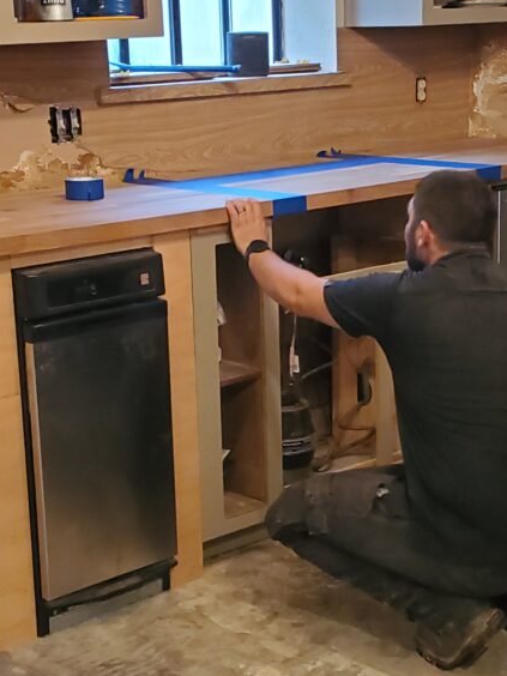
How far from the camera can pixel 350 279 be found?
9.31ft

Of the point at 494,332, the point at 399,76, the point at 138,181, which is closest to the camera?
the point at 494,332

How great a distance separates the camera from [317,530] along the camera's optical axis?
9.49ft

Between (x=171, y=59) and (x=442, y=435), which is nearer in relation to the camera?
(x=442, y=435)

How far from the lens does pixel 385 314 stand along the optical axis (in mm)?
2670

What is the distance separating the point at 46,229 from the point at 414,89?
204 cm

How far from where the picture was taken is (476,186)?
8.61ft

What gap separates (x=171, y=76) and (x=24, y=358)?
141 centimetres

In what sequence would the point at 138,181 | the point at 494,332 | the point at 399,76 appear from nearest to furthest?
the point at 494,332, the point at 138,181, the point at 399,76

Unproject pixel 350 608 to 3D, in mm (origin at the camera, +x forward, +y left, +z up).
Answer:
(3070, -233, -650)

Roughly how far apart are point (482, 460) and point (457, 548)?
208 mm

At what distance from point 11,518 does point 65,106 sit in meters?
1.25

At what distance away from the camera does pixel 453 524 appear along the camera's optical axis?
2701 mm

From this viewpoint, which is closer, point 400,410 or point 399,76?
point 400,410

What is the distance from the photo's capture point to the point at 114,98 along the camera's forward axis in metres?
3.65

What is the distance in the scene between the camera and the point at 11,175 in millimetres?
3502

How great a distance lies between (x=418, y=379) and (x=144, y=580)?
913 mm

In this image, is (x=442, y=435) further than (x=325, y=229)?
No

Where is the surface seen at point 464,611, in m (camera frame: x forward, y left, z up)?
(2.72, -0.45, -0.58)

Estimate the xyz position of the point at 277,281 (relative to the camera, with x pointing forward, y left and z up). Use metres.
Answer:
(2.95, -0.05, 0.13)

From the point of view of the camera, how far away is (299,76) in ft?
13.6

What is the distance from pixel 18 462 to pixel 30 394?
0.52 ft

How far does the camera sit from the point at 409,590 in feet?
9.21
